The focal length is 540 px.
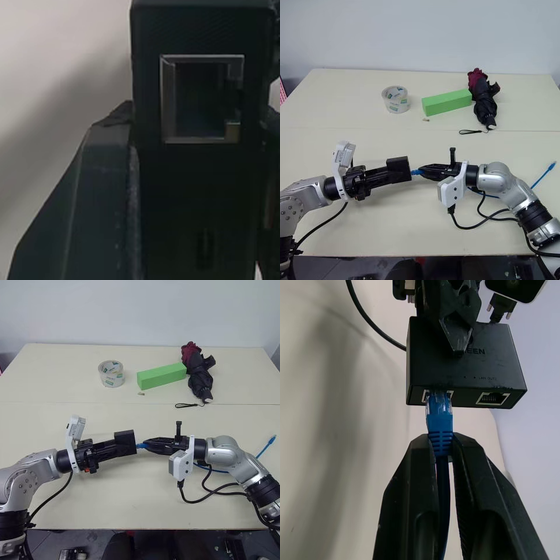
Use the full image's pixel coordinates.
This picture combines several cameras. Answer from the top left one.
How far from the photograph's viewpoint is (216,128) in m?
0.083

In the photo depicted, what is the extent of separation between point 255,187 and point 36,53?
201mm

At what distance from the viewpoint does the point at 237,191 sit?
0.087 meters

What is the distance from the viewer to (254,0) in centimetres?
7.7

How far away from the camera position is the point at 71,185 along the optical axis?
7.5 centimetres

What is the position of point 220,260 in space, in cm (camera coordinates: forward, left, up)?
(9.4, -1.4, -2.0)

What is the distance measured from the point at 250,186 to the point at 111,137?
0.023 metres

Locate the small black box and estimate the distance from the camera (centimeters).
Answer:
(200, 142), 8.4 centimeters

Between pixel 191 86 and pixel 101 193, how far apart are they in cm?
2.1

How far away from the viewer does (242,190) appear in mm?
87

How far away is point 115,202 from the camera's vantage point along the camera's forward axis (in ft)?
0.231

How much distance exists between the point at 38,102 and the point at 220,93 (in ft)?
0.579

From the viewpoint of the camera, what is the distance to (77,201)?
2.80 inches

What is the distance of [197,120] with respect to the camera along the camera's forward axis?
0.272 feet

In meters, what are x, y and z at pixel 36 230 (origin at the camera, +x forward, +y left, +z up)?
(0.070, 0.013, -0.011)
